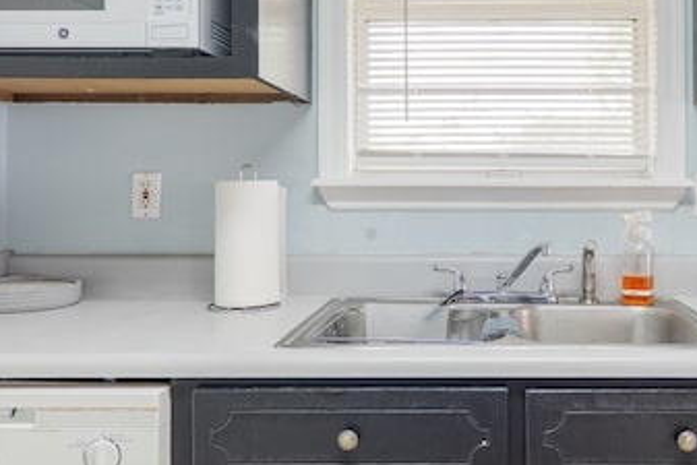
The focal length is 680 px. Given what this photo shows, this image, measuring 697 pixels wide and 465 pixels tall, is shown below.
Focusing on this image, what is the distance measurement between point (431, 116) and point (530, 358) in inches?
34.9

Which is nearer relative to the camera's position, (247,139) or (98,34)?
(98,34)

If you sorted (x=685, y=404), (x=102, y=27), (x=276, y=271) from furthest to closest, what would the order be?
(x=276, y=271), (x=102, y=27), (x=685, y=404)

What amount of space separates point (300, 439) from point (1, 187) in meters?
1.22

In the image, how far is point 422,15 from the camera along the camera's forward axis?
183 cm

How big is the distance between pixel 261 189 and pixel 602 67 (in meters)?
0.97

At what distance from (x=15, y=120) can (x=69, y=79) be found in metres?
0.52

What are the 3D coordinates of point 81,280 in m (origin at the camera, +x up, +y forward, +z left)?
(-0.12, 1.91, 0.69)

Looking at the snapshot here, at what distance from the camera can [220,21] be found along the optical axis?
5.00ft

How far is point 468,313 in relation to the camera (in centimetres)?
172

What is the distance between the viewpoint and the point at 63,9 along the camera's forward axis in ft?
4.74

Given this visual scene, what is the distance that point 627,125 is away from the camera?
177cm

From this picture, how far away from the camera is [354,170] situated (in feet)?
6.16

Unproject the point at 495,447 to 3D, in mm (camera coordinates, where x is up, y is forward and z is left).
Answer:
(-369, 1163, -256)

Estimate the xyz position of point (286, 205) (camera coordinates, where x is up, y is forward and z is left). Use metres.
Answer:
(0.07, 1.86, 0.16)

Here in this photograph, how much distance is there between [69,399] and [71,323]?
374mm

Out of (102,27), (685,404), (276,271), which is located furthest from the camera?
(276,271)

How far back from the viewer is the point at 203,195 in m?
1.91

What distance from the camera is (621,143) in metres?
1.77

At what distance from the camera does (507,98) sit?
71.4 inches

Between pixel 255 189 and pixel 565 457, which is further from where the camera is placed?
pixel 255 189

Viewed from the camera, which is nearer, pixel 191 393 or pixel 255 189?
pixel 191 393

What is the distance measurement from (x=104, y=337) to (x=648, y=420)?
102 cm
